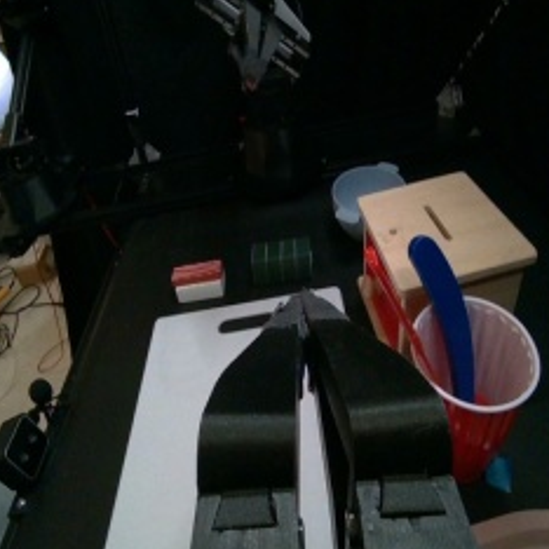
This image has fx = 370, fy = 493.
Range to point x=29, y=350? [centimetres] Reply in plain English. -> The z-distance from the camera to point x=29, y=350 is 164.7 centimetres.
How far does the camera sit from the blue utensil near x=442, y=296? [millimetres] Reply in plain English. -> Seen from the camera, the blue utensil near x=442, y=296 lies at a depth of 324 millimetres.
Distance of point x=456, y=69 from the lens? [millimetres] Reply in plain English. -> The z-distance from the camera to point x=456, y=69 is 823 millimetres.
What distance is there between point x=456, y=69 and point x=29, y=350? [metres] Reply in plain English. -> The 3D distance between point x=456, y=69 and point x=29, y=350 comes to 1.814 metres.
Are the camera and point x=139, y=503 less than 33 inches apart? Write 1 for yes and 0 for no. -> 1
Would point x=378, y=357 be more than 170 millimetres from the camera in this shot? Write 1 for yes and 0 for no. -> 0
